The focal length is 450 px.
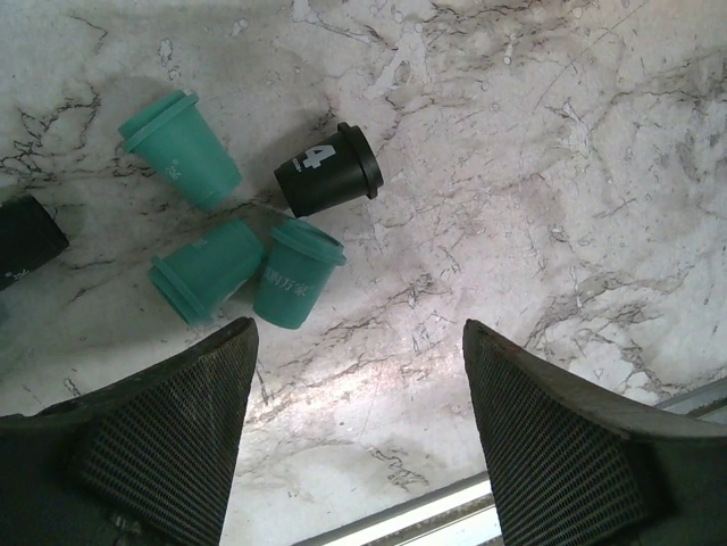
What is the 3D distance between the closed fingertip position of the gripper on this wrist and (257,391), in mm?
90

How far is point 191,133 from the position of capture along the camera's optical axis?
0.564ft

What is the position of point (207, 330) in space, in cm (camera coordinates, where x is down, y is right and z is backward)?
(2.6, -7.3, -20.8)

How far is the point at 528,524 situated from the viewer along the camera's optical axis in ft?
0.292

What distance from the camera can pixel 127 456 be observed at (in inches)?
2.81

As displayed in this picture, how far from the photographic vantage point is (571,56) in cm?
25.6

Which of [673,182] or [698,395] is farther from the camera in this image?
[698,395]

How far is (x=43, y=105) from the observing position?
181 mm

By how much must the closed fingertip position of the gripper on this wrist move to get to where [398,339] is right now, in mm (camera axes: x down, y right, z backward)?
(17, 25, -88)

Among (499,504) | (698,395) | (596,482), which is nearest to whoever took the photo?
(596,482)

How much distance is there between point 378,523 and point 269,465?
2.84 inches

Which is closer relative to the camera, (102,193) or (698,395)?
(102,193)

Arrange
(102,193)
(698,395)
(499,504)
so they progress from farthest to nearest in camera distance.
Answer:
(698,395)
(102,193)
(499,504)

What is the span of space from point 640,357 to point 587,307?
58 millimetres

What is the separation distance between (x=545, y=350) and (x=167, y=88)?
245mm

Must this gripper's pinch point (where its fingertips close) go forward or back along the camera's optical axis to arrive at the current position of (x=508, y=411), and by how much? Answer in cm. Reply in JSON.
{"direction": "back", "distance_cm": 4.8}

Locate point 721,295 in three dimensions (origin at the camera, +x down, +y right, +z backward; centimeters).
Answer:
(1.4, 25.2, -30.9)

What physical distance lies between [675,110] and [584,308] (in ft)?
0.465

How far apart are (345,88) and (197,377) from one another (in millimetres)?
167

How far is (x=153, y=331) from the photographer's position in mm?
201

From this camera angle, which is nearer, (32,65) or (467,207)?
(32,65)

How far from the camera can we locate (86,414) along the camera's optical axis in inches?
2.83

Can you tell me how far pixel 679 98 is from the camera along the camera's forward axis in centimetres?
28.3

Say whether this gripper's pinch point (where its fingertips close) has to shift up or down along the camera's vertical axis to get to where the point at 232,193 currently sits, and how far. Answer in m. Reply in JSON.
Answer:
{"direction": "up", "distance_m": 0.055}

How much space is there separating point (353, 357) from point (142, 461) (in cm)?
15.8

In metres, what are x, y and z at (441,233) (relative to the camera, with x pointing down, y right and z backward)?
(-0.022, 0.042, -0.240)

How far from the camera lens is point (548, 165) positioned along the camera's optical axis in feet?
0.843
